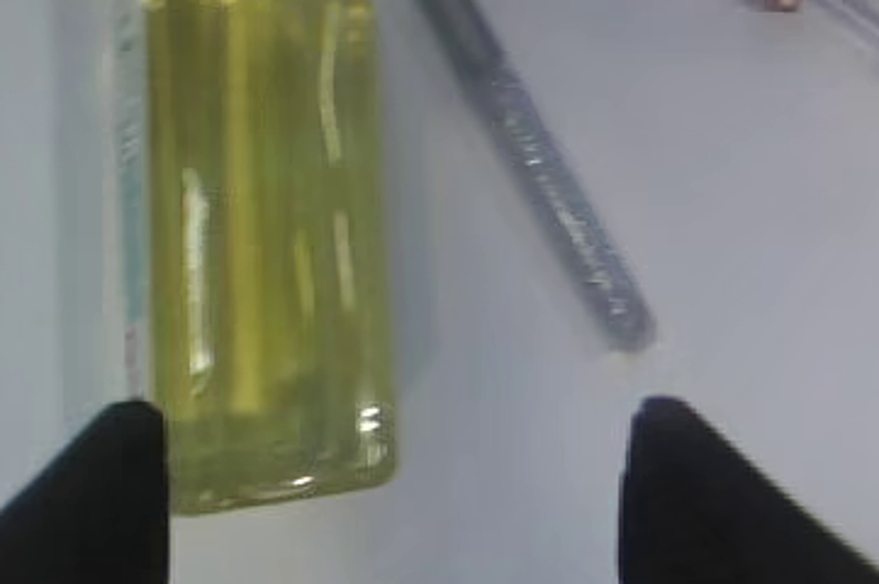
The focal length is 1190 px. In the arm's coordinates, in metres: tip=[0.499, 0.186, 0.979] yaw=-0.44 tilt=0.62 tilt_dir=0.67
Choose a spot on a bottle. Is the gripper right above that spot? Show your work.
Bottle: pixel (252, 186)
Going straight down, the gripper lands at: (147, 419)
Offset right in the picture ≈ 0.014 m
Offset up in the picture ≈ 0.054 m
Picture right, in the arm's axes = (cos(yaw), sin(yaw)) = (cos(-0.44), sin(-0.44)) = (0.905, -0.426)
Picture up, in the arm's axes = (-sin(yaw), cos(yaw)) = (0.426, 0.905)
Move = offset right · picture right + offset up · picture up = 0.014 · (0.905, -0.426) + 0.054 · (0.426, 0.905) = (0.036, 0.043) m
Target = tip + move = (0.499, 0.186) + (0.036, 0.043) = (0.535, 0.229) m
Distance to move = √(0.036² + 0.043²) = 0.056 m
Lined up (within 0.02 m)? 0.056 ≥ 0.02, so no
